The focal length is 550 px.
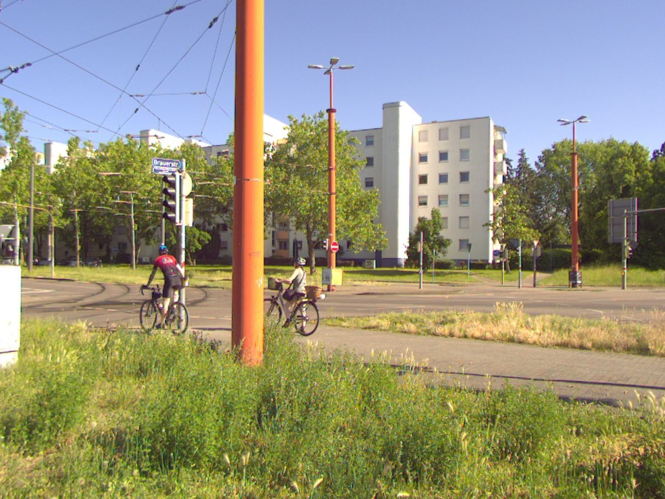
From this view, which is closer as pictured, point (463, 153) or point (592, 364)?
point (592, 364)

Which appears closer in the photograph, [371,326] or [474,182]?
[371,326]

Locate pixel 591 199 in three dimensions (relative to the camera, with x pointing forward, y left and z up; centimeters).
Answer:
(7926, -3487, 657)

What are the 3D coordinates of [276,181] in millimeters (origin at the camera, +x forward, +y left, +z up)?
(53335, 5460, 6372)

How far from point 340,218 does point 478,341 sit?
1694 inches

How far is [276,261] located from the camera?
77.4 metres

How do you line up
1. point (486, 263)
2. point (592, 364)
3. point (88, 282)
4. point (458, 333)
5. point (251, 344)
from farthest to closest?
point (486, 263) → point (88, 282) → point (458, 333) → point (592, 364) → point (251, 344)

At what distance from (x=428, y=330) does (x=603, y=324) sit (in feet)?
10.9

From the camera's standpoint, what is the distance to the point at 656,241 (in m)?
61.6

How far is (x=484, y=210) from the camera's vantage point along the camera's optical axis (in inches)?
2822

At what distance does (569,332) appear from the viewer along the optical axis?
11.1m

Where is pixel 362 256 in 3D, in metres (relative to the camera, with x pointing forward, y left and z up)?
(67.89, -3.56, -0.84)

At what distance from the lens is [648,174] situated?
66.1 m

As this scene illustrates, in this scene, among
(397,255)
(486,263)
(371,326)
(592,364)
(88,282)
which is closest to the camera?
(592,364)

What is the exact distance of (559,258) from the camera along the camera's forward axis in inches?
2754

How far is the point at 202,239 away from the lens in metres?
75.1

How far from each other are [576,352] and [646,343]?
5.50 ft

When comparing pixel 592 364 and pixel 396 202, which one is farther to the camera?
pixel 396 202

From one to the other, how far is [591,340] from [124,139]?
50.1m

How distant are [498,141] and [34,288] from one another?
61.6 meters

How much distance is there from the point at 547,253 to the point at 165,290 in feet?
202

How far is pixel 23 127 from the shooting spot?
44.6 m

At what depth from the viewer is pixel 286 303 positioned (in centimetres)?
1221
